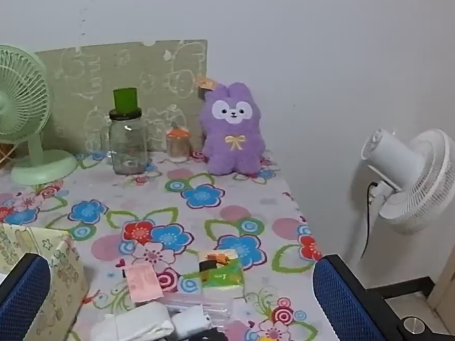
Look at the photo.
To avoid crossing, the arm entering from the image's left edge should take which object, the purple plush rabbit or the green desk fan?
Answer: The green desk fan
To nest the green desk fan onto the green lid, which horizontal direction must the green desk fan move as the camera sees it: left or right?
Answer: Right
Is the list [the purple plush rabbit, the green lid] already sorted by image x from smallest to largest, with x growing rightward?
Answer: No
